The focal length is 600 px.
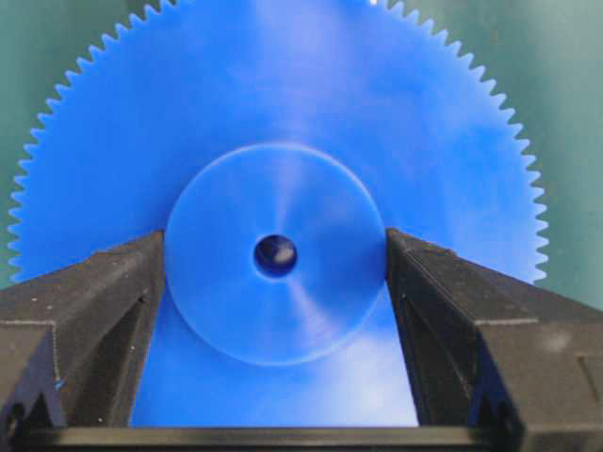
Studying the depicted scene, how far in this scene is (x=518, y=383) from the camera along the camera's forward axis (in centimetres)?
8.7

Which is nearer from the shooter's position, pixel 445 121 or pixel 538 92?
pixel 445 121

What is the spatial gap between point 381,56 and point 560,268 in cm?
13.2

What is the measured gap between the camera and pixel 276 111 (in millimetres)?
167

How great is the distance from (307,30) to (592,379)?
4.52 inches

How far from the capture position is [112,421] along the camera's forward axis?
0.126m

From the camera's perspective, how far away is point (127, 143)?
167mm

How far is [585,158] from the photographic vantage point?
0.781ft

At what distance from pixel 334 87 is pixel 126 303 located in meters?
0.082

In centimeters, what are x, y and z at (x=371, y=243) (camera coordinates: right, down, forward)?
(2.2, 0.6, 16.1)

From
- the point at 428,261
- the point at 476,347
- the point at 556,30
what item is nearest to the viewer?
the point at 476,347

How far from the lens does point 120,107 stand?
0.166m

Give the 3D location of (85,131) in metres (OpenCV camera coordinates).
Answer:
(-0.057, -0.025, 0.166)

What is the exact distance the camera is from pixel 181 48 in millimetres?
163

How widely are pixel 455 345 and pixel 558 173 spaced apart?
0.161 metres

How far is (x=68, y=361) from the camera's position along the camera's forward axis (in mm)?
104

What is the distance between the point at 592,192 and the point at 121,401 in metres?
0.198

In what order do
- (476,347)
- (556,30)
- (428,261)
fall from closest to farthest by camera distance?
(476,347), (428,261), (556,30)

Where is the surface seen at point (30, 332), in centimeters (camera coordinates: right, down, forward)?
(-4.1, 1.7, 9.4)

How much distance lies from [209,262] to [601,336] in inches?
3.92

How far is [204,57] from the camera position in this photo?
16.4 cm

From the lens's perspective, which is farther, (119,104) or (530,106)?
(530,106)
